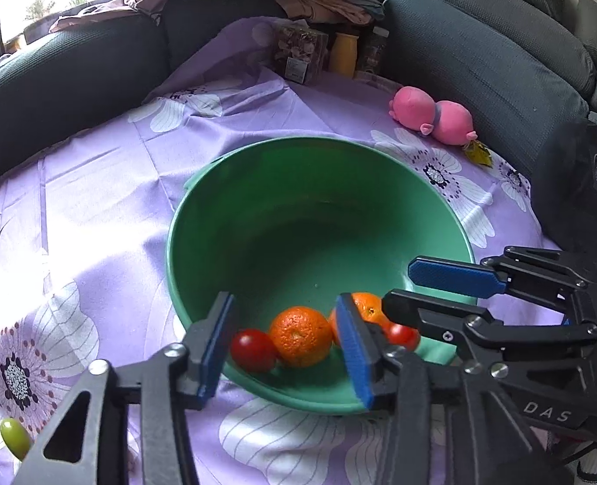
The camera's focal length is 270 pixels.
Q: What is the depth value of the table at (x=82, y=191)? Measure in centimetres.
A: Estimated at 24.6 cm.
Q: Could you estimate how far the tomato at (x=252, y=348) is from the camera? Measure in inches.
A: It's 5.8 in away.
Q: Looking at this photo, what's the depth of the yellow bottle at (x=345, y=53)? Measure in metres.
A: Depth: 0.523 m.
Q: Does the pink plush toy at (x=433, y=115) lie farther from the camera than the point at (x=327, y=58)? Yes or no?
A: no
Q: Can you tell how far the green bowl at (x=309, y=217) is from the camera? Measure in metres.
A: About 0.252 m.
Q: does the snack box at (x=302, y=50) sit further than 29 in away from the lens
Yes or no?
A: no
